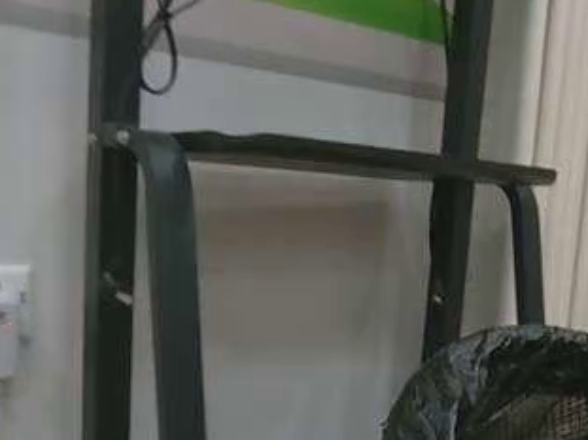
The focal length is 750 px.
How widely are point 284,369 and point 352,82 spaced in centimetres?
42.8

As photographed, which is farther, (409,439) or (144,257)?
(144,257)

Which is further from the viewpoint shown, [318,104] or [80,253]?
[318,104]

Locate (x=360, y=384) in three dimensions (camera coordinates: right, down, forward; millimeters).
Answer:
(105, 262, 1157)

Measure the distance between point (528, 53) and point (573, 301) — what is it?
410mm

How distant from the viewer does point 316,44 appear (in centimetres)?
106.5

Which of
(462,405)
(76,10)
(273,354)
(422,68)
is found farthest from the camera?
(422,68)

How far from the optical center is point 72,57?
2.897 feet

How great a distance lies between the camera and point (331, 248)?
110.6cm

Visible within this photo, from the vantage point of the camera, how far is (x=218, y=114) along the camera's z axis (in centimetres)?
99.1

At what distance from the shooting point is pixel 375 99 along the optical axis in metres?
1.130

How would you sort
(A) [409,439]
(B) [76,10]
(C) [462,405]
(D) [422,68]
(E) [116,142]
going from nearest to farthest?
(A) [409,439]
(C) [462,405]
(E) [116,142]
(B) [76,10]
(D) [422,68]

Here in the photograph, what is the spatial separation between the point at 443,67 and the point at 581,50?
0.693ft

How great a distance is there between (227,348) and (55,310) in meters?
0.240

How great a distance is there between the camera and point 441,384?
0.756 feet

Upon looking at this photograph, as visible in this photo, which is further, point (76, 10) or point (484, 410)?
point (76, 10)

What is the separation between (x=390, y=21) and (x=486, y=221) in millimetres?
333

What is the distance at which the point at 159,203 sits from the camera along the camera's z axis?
2.201 feet

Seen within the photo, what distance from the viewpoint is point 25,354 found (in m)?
0.870

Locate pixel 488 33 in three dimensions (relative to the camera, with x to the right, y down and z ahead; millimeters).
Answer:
(277, -263, 1074)

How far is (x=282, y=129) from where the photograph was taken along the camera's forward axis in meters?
1.042

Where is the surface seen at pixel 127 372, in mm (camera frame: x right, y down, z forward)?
(-176, 163, 787)

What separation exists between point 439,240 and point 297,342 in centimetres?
25.7
